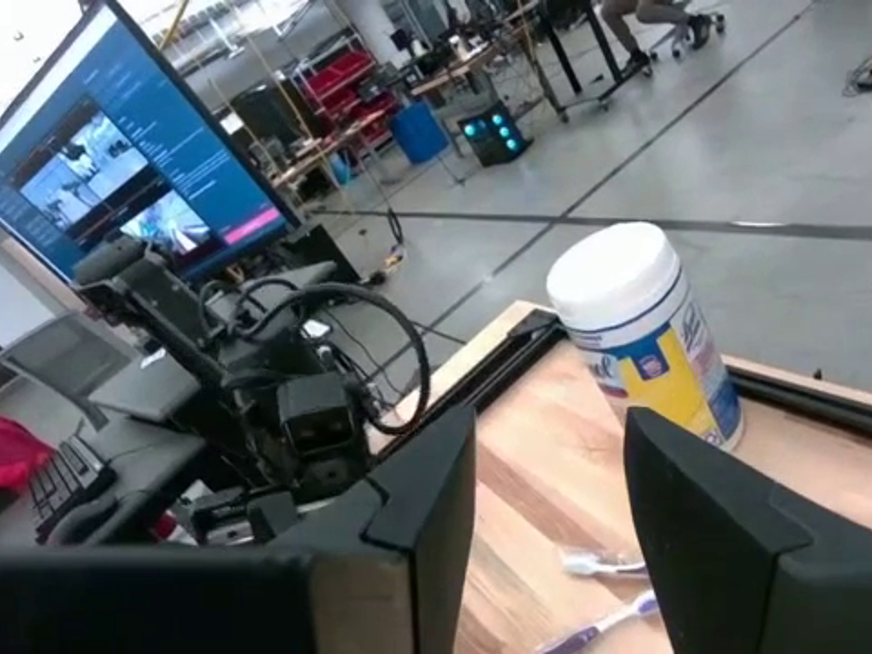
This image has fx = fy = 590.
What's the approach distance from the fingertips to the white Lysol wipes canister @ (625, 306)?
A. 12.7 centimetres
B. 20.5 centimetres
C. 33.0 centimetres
C. 33.0 centimetres
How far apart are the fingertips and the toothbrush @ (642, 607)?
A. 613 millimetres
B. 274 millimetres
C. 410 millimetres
C. 410 millimetres
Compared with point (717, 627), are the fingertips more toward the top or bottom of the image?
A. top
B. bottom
A. top
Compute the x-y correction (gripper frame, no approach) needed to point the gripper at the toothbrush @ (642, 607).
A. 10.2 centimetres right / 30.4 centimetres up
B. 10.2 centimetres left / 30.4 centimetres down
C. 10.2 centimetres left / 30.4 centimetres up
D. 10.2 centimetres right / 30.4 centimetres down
D. 10.2 centimetres right / 30.4 centimetres down
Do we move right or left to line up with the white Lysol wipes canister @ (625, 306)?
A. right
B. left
A. right
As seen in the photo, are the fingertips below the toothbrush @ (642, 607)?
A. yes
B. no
B. no
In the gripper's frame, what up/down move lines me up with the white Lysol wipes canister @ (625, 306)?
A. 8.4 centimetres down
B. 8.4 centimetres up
A. 8.4 centimetres down
